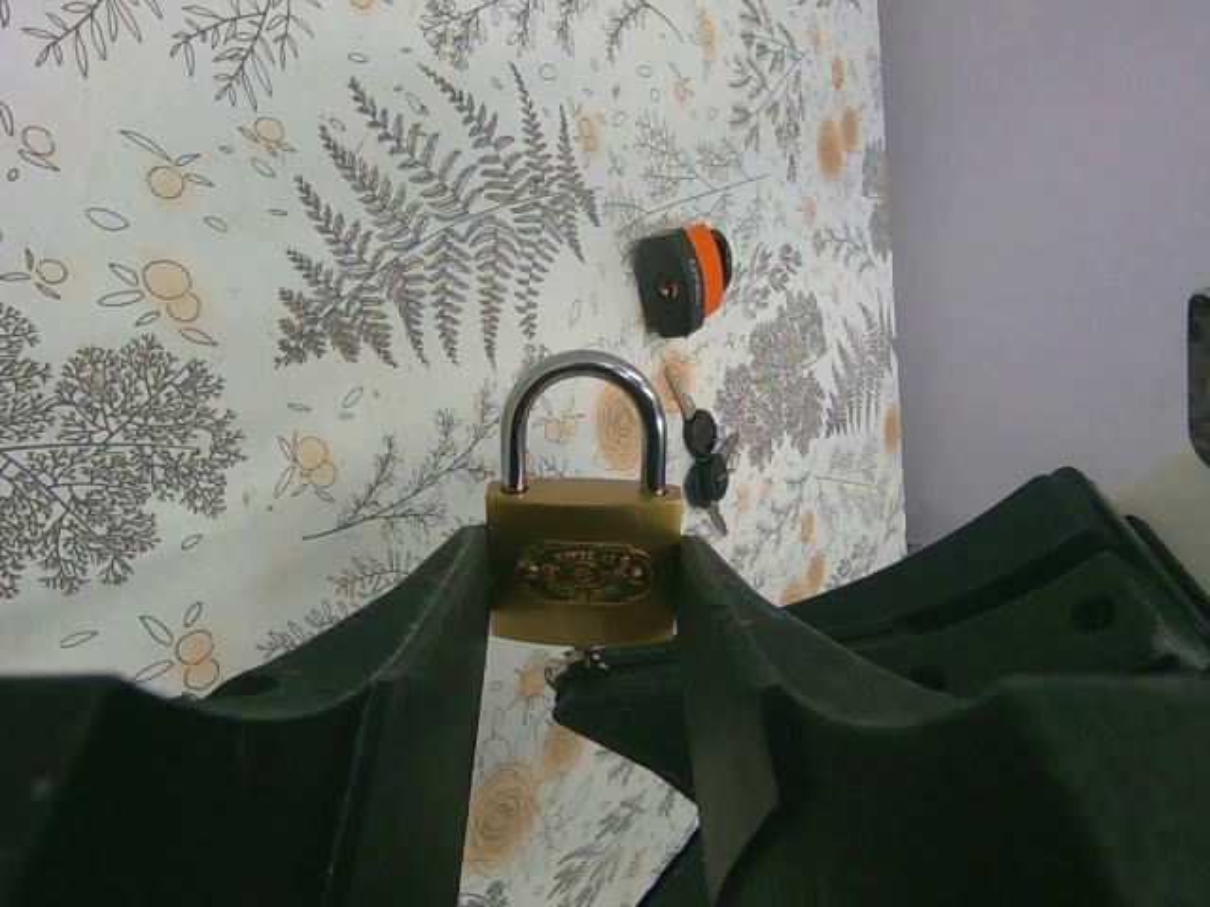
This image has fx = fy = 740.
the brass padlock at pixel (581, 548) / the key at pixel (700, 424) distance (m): 0.248
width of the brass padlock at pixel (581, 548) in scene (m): 0.036
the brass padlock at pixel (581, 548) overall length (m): 0.054
